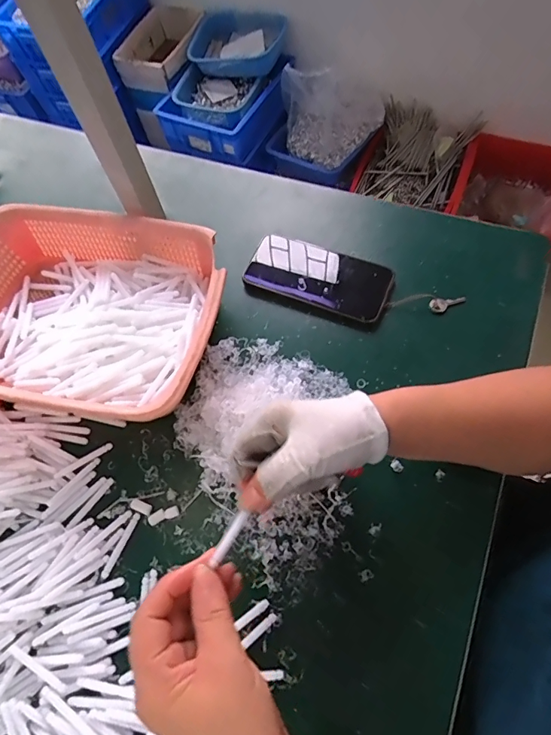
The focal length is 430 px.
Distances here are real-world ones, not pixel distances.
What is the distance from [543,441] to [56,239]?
0.534 m

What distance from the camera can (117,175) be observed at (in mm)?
444

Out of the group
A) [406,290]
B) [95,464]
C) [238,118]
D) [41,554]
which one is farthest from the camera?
[238,118]

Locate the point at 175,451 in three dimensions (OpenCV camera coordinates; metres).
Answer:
(-0.098, 0.082, 0.422)

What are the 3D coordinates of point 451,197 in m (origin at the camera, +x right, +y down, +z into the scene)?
(0.495, -0.478, 1.211)

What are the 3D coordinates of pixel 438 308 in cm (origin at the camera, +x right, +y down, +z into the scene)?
(17.5, -6.3, 46.2)

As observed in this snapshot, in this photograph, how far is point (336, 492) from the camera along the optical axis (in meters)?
0.389

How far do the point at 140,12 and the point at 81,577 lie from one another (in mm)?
1574

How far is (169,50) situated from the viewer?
48.21 inches

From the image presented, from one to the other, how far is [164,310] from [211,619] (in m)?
0.292

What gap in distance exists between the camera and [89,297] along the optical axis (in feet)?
1.594

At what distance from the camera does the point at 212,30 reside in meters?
1.284

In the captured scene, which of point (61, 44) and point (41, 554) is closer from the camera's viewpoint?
point (61, 44)

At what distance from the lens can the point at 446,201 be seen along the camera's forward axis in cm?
121.6

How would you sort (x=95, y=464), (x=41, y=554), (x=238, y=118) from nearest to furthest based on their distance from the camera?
(x=41, y=554)
(x=95, y=464)
(x=238, y=118)

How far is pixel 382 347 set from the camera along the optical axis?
0.441 m

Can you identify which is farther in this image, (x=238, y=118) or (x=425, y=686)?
(x=238, y=118)

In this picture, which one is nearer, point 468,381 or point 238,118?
point 468,381

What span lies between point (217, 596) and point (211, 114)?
4.191 feet

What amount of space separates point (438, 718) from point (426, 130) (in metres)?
1.346

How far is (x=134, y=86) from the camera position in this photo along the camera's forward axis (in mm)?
1293

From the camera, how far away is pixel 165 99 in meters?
1.253

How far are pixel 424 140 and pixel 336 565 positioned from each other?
48.03 inches
